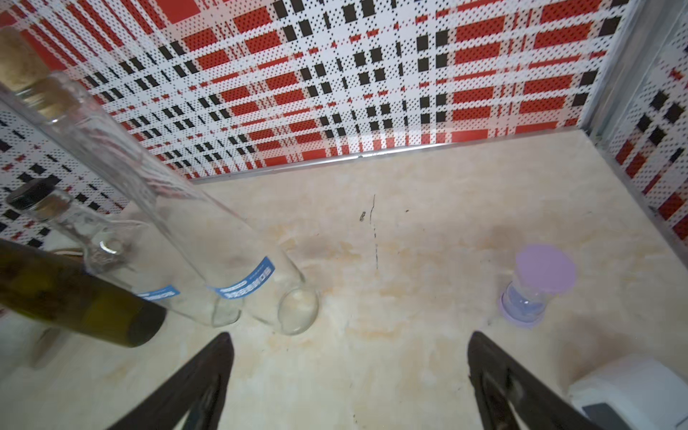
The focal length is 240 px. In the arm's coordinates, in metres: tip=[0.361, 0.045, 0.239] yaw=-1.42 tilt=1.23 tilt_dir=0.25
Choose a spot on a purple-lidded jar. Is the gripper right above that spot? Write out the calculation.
Purple-lidded jar: at (536, 286)
Where the gripper would land: (405, 416)
Offset right in the picture ≈ 0.135 m
Offset up in the picture ≈ 0.075 m
Picture right, in the arm's axes = (cos(yaw), sin(yaw)) = (cos(-1.42), sin(-1.42)) = (0.150, -0.989)
Picture up, in the arm's axes = (-sin(yaw), cos(yaw)) = (0.989, 0.150)
Move = offset right * picture right + offset up * picture up = 0.135 * (0.150, -0.989) + 0.075 * (0.989, 0.150) = (0.094, -0.122) m
Target = tip + move = (0.361, 0.045) + (0.094, -0.122) = (0.455, -0.077) m
Length of the move = sqrt(0.094^2 + (-0.122)^2) = 0.154 m
Lined up (within 0.02 m)? 0.154 >= 0.02, so no
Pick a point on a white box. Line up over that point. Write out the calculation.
White box: at (632, 387)
Where the gripper would land: (405, 416)
Offset right in the picture ≈ 0.171 m
Offset up in the picture ≈ 0.007 m
Picture right, in the arm's axes = (cos(yaw), sin(yaw)) = (cos(-1.42), sin(-1.42)) = (0.150, -0.989)
Picture up, in the arm's axes = (-sin(yaw), cos(yaw)) = (0.989, 0.150)
Move = offset right * picture right + offset up * picture up = 0.171 * (0.150, -0.989) + 0.007 * (0.989, 0.150) = (0.033, -0.168) m
Target = tip + move = (0.361, 0.045) + (0.033, -0.168) = (0.394, -0.123) m
Length of the move = sqrt(0.033^2 + (-0.168)^2) = 0.171 m
Already lined up (within 0.02 m)? 0.171 >= 0.02, so no
